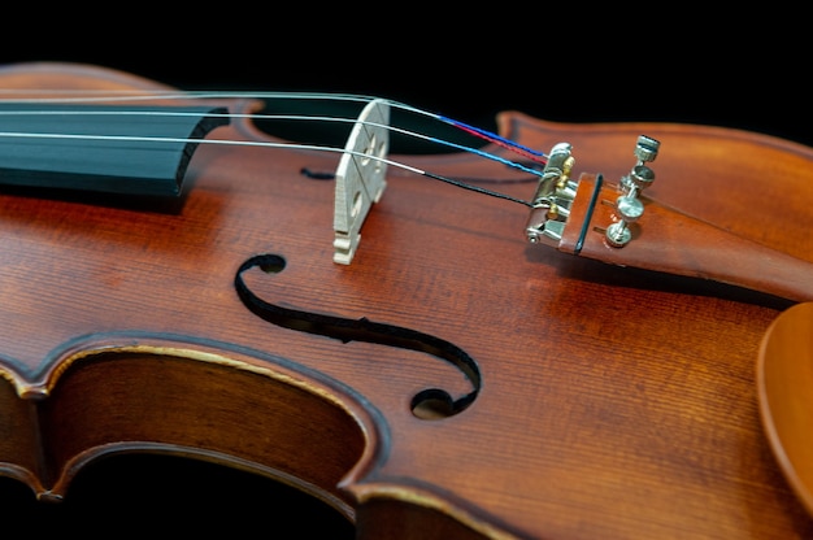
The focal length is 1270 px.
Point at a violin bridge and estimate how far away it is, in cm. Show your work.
Pixel: (360, 178)
Endpoints: (339, 262), (378, 100)
Apparent span = √((378 − 339)² + (262 − 100)²) = 167 px
Physical span ≈ 4.0 cm
Distance from the camera = focal length × physical span / apparent span = 1270 × 4.0 / 167 = 30.4 cm
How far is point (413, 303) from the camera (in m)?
0.290
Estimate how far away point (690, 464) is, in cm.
25.6
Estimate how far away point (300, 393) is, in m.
0.280
